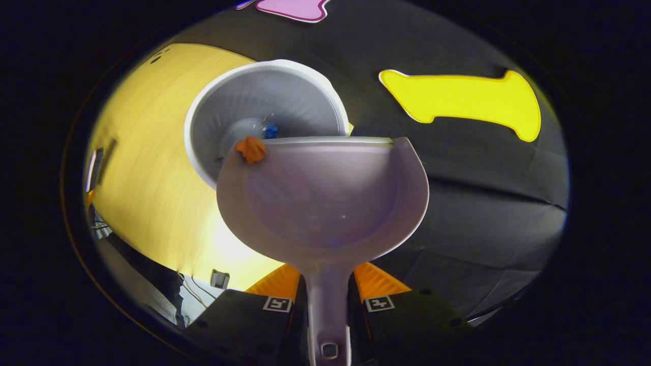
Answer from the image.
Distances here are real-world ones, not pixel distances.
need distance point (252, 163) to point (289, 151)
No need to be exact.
5 centimeters
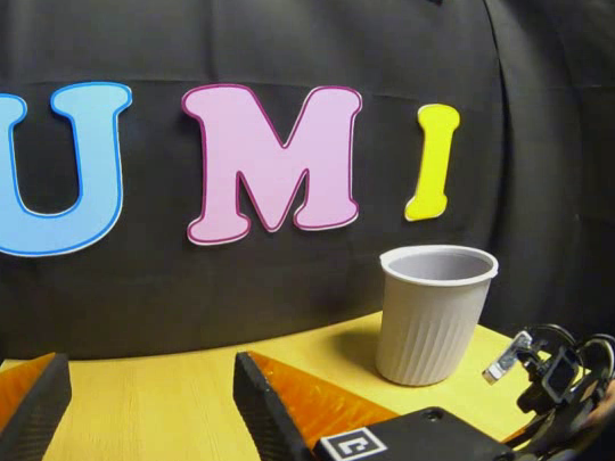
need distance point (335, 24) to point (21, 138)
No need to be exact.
45 centimeters
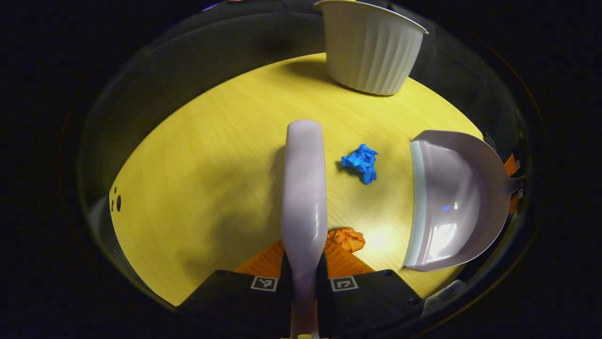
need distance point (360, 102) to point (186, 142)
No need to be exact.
35 centimeters
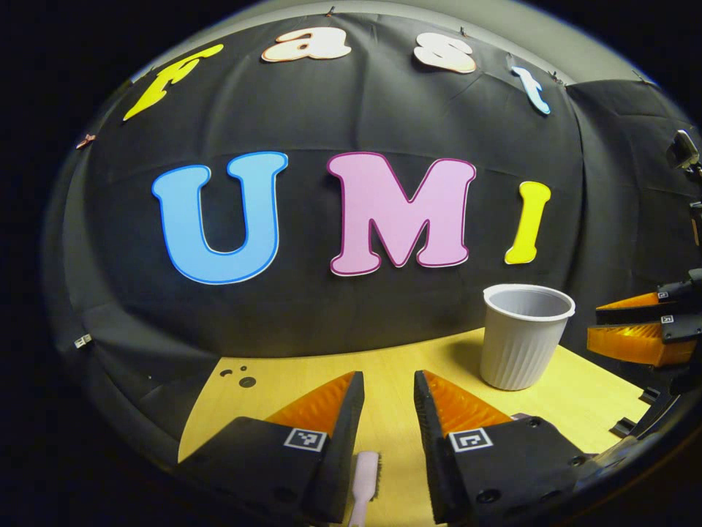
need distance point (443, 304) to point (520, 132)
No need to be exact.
61 centimeters
